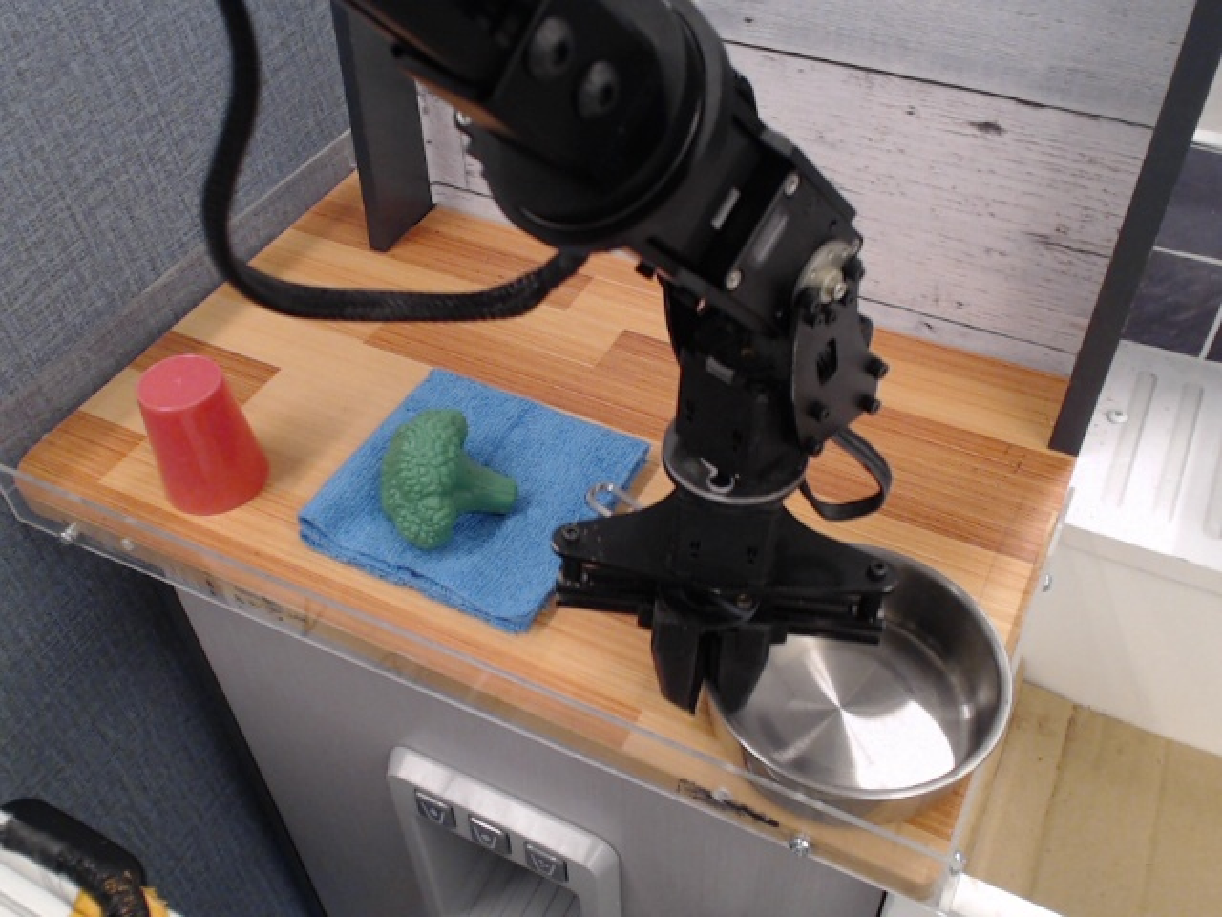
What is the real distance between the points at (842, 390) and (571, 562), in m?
0.105
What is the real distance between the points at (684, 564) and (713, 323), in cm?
7.5
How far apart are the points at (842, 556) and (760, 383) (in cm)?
8.7
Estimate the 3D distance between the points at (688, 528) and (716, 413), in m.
0.042
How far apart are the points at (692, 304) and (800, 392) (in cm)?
4.2
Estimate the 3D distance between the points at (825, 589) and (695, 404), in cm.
7.6
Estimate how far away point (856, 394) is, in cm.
30.2
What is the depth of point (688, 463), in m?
0.312
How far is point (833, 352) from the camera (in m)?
0.283
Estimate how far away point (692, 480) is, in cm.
30.7
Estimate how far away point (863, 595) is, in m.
0.342
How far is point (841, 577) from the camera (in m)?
0.343
